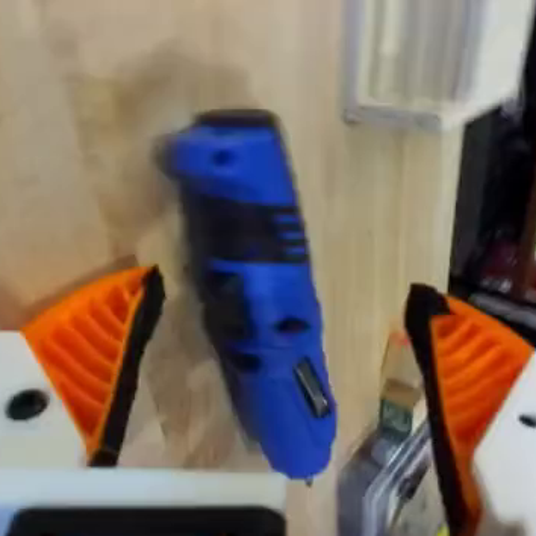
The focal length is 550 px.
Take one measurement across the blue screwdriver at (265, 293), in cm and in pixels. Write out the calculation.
True size: about 4.7 cm
Endpoints: (204, 308), (312, 282)
Size in pixels = sqrt((312 - 204)^2 + (308 - 282)^2) = 111 px
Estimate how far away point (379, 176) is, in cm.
33.6
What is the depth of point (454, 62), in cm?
26.4
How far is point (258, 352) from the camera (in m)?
0.229
